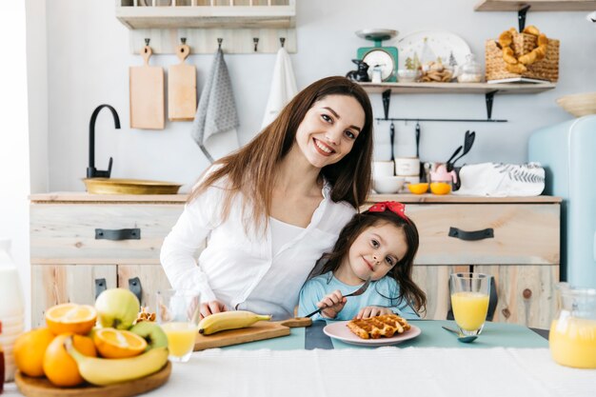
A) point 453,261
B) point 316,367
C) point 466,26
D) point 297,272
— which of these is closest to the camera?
point 316,367

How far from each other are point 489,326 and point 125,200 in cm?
176

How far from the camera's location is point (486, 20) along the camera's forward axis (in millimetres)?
3193

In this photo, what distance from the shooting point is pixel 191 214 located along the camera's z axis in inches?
73.1

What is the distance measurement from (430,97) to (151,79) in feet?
4.73

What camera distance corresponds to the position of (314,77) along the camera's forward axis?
3188 millimetres

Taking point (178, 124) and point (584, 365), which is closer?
point (584, 365)

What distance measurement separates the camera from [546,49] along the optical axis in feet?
9.77

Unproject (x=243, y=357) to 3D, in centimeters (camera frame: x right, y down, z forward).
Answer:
(-10, 29, 113)

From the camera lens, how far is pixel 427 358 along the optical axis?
3.67 ft

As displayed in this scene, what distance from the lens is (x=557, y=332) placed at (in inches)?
43.0

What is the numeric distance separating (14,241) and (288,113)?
1.80 metres

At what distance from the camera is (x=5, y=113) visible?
2.94m

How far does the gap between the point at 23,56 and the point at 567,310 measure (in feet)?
8.91

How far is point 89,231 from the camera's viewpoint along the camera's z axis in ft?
8.73

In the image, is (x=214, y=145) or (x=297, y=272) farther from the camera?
(x=214, y=145)

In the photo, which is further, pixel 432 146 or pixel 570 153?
pixel 432 146

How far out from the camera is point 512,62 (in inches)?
115

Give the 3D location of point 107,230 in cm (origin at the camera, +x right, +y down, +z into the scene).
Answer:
(-82, 14, 266)

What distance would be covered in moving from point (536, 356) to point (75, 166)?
2.62 meters

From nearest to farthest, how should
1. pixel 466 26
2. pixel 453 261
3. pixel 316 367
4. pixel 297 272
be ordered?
pixel 316 367
pixel 297 272
pixel 453 261
pixel 466 26

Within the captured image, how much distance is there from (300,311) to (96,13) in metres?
2.13

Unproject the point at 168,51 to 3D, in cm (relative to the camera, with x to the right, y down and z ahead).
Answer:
(-66, -75, 314)
